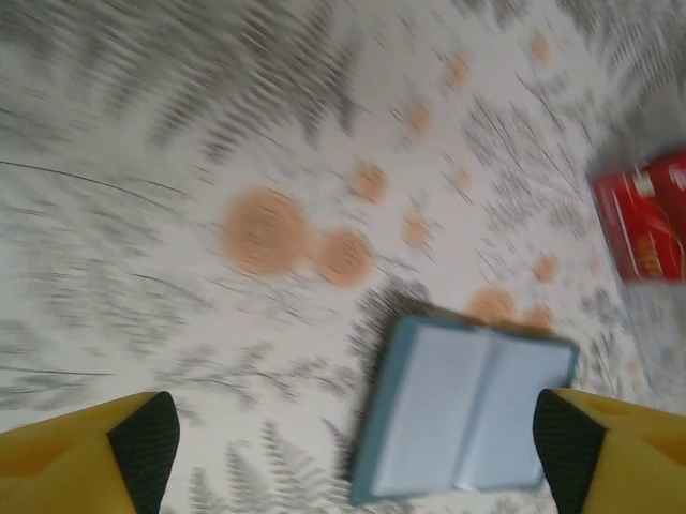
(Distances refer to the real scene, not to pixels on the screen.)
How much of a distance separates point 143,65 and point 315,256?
106 millimetres

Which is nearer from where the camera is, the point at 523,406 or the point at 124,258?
the point at 124,258

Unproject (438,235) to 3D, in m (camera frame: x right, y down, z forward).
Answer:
(0.051, -0.012, 0.229)

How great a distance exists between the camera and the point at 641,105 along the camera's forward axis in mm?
285

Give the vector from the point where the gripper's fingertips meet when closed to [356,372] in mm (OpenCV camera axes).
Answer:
(3, 26, 126)

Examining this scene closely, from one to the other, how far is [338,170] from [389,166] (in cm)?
2.8

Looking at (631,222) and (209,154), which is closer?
(209,154)

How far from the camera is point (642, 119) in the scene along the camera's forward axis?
28.8 centimetres

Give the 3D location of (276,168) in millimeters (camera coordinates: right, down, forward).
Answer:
(-32, -40, 188)

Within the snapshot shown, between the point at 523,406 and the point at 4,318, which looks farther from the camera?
the point at 523,406

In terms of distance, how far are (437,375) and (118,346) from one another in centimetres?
16.1

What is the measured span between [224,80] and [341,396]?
16.1 centimetres

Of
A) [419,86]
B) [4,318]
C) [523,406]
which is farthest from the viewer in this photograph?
[523,406]

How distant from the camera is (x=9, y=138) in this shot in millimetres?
148

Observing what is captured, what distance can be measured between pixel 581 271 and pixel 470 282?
9.7cm

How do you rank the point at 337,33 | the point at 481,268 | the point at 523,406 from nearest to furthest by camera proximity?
1. the point at 337,33
2. the point at 481,268
3. the point at 523,406

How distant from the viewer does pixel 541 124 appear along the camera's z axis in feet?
0.820

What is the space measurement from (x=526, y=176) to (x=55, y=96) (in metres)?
0.237

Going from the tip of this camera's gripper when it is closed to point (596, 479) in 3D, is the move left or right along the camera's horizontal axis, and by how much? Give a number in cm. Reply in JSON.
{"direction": "right", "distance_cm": 4.3}

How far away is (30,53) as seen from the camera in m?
0.147

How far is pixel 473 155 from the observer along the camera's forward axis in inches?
9.14

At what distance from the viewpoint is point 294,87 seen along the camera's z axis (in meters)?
0.186

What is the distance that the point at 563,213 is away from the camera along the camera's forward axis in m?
0.268

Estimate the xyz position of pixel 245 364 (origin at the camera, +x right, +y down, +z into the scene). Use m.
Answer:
(-0.047, 0.050, 0.195)

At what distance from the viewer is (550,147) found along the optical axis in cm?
25.5

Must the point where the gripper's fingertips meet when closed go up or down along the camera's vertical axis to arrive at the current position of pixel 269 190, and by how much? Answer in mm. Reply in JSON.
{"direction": "up", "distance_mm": 65}

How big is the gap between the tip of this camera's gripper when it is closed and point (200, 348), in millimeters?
113
